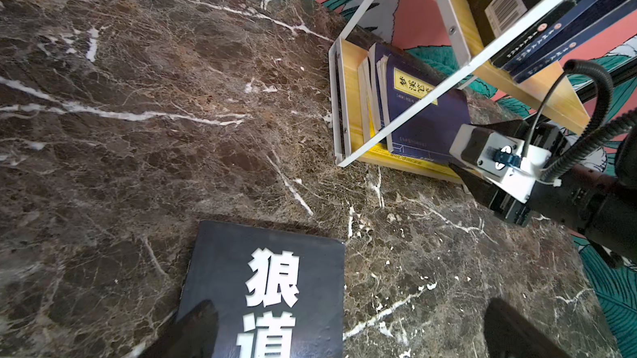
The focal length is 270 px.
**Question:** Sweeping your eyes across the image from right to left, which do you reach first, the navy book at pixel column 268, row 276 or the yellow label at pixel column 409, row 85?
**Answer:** the yellow label

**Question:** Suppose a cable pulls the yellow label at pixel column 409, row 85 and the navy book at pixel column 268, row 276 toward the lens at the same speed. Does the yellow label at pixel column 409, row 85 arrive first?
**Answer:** no

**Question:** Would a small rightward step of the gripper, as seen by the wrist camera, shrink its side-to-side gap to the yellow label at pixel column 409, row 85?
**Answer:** yes

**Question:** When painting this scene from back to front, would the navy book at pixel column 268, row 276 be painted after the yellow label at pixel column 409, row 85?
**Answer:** yes

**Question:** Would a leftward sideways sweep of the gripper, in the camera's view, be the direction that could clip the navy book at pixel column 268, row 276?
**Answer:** yes

